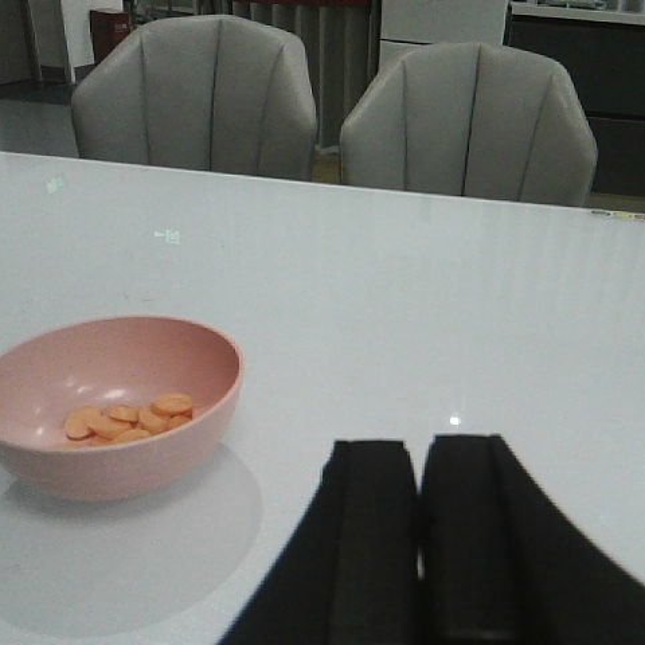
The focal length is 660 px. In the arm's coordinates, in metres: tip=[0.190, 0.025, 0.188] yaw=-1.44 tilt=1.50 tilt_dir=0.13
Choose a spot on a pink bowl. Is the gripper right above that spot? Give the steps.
Pink bowl: at (106, 362)
Where the gripper would land: (420, 488)
Gap right in the picture ~ -0.184 m
Gap up in the picture ~ 0.262 m
Picture right, in the arm's axes = (cos(yaw), sin(yaw)) = (cos(-1.44), sin(-1.44)) = (0.130, -0.991)
Picture up, in the arm's axes = (-sin(yaw), cos(yaw)) = (0.991, 0.130)
Move = gap right * picture right + gap up * picture up = -0.184 * (0.130, -0.991) + 0.262 * (0.991, 0.130) = (0.236, 0.216) m
Goal = tip + move = (0.190, 0.025) + (0.236, 0.216) = (0.426, 0.241) m
Length of the move = sqrt(0.236**2 + 0.216**2) = 0.320 m
Lined up (within 0.02 m)? 0.320 >= 0.02, so no
